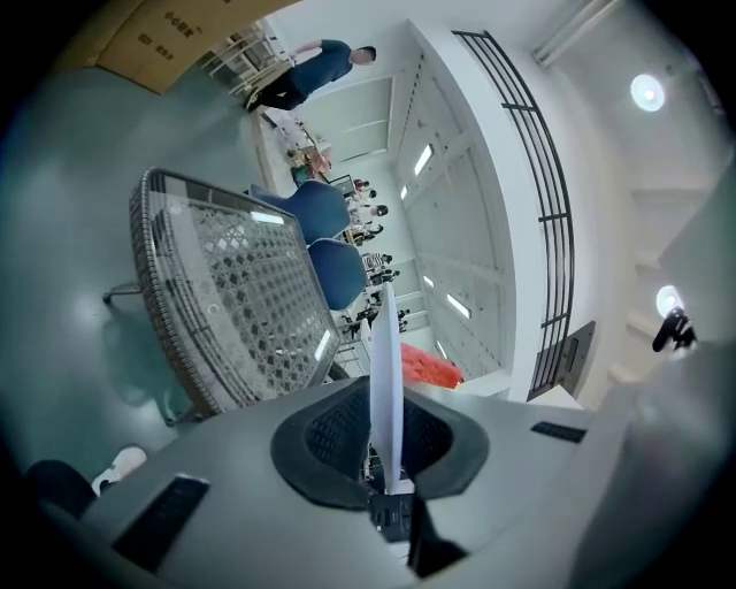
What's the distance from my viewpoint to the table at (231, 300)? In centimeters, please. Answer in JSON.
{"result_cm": 31.6}
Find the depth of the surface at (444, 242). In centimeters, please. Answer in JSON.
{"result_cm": 417.4}
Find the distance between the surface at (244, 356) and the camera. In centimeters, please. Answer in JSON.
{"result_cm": 30.7}
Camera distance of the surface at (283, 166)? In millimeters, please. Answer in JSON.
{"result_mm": 2711}
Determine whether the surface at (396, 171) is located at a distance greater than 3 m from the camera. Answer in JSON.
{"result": true}
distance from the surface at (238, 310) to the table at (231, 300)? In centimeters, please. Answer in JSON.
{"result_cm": 2.6}
